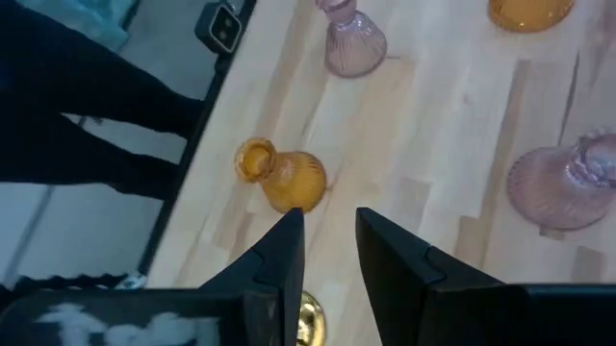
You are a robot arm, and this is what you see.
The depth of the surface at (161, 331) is 34 mm.
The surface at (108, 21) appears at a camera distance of 1736 mm.
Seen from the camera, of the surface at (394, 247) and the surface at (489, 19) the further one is the surface at (489, 19).
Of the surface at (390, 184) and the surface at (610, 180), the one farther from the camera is the surface at (390, 184).
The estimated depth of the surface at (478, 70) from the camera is 296 mm.
